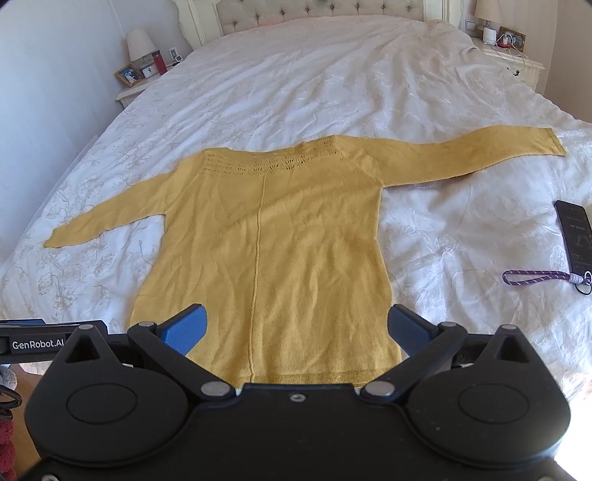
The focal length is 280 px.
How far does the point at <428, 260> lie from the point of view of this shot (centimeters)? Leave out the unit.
37.1
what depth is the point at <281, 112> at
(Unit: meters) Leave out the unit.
0.686
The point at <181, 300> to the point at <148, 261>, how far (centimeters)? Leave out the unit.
13.0
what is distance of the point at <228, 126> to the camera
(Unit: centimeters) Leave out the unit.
69.2
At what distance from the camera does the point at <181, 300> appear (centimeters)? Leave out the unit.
40.9
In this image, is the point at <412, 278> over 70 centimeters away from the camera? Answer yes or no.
No
